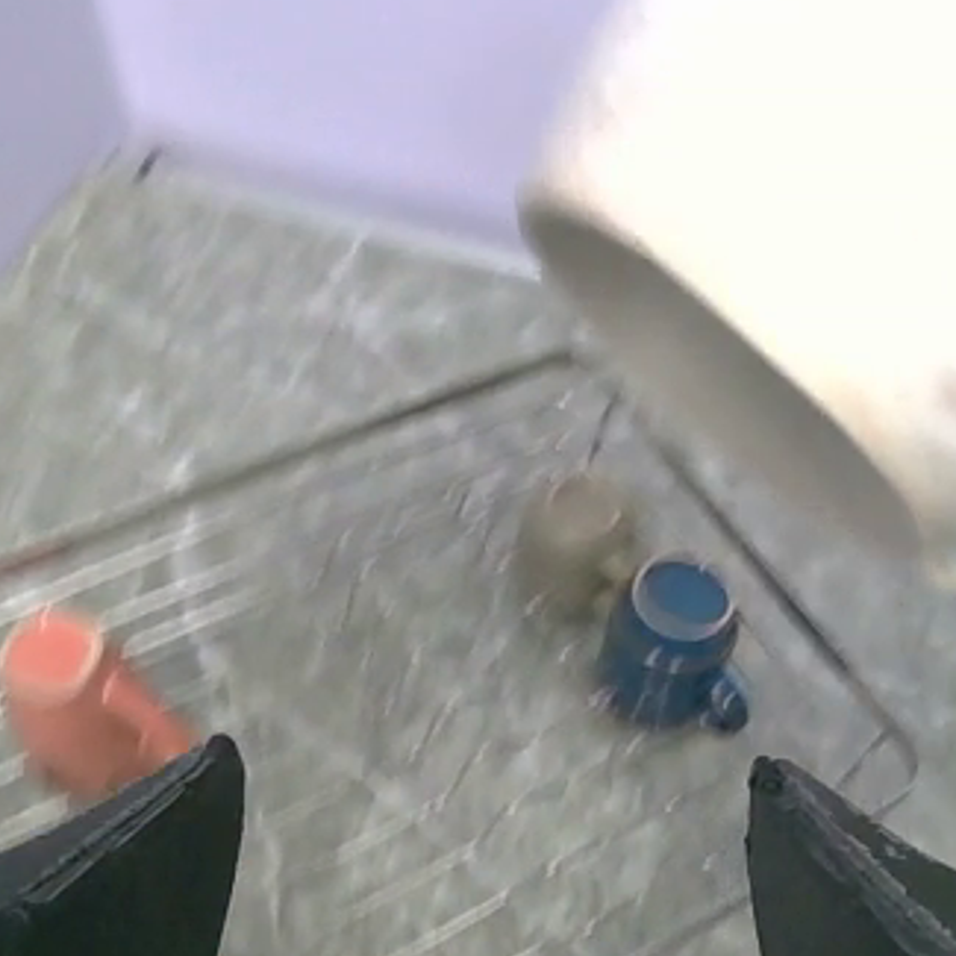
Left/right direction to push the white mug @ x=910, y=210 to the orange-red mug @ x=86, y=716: left.
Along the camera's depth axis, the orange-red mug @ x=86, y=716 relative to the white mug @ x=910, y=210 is farther.
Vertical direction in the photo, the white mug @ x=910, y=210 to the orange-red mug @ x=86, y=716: down.
